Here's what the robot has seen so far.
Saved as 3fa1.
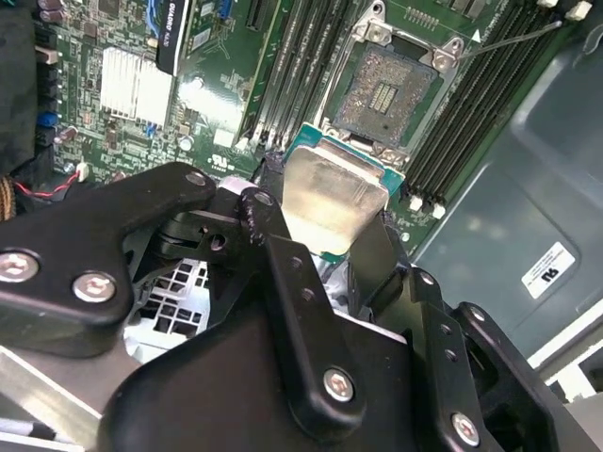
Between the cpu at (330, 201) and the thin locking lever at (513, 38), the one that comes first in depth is the cpu.
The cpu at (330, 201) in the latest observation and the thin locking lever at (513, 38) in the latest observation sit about 18 cm from each other.
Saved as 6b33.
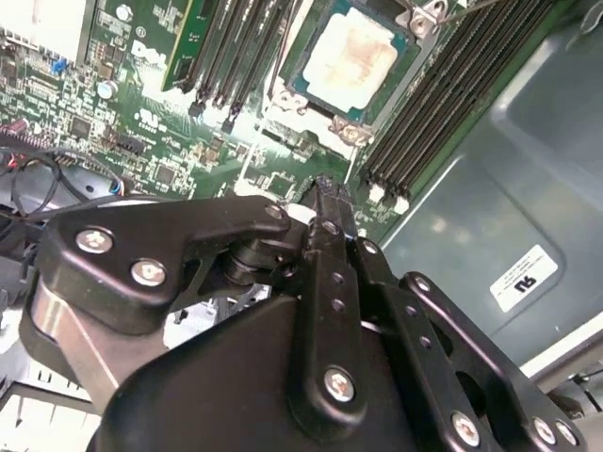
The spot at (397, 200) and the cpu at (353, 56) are 10 cm apart.
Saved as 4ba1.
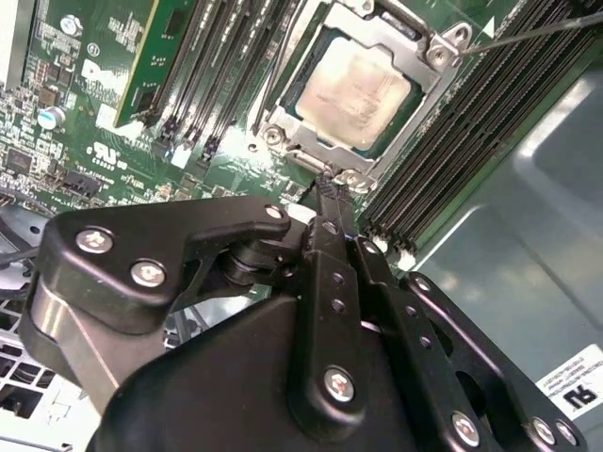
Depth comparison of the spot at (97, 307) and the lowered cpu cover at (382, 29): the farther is the lowered cpu cover at (382, 29).
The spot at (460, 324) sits 11 cm from the camera.
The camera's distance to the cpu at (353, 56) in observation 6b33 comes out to 21 cm.
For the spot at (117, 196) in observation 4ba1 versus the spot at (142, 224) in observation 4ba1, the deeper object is the spot at (117, 196) in observation 4ba1.
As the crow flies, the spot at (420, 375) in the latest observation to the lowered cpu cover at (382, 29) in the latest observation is 14 cm.
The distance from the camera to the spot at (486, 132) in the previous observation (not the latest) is 23 cm.
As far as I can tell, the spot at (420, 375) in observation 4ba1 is 7 cm from the camera.
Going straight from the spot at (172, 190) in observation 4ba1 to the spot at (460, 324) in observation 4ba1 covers 16 cm.
